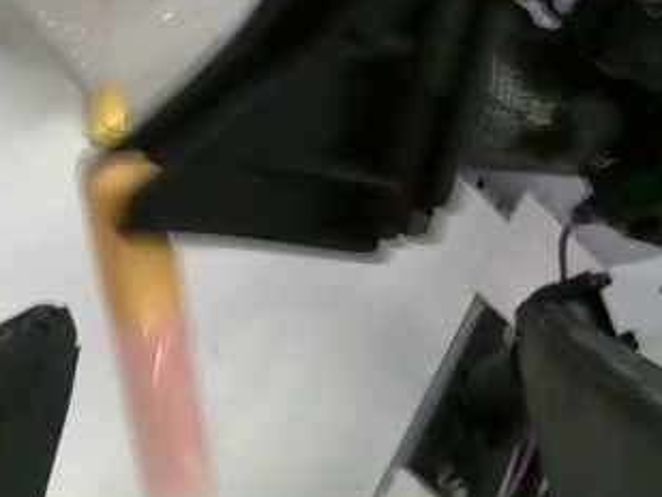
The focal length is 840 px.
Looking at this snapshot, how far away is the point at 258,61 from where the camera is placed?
0.830 feet

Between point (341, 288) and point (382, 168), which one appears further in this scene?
point (341, 288)

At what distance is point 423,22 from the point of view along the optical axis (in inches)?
9.28

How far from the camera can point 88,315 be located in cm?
48.8

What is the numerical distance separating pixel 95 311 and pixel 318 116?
0.296m

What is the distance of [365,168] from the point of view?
249 millimetres

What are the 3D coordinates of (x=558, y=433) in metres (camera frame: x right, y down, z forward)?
(0.035, 0.029, 0.130)

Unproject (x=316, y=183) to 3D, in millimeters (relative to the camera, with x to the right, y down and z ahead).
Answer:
(-4, -19, 246)

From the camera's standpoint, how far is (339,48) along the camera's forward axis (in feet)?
0.763

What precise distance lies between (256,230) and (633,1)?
146 millimetres

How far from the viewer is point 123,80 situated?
0.582 m

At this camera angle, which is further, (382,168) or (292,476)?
(292,476)

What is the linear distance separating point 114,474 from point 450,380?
0.284 metres

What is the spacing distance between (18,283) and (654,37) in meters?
0.356

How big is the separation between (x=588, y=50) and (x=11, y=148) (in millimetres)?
365

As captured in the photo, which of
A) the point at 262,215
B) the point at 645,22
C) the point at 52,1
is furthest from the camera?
the point at 52,1

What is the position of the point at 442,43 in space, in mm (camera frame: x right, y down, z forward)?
(32, -58, 236)

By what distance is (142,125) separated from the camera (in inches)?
9.47

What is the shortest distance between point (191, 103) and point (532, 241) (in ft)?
2.032

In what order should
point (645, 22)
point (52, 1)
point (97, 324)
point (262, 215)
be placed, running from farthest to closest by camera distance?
point (52, 1)
point (97, 324)
point (645, 22)
point (262, 215)

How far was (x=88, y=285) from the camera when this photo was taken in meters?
0.498

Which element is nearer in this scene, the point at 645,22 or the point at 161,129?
the point at 161,129

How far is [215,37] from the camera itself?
640 mm
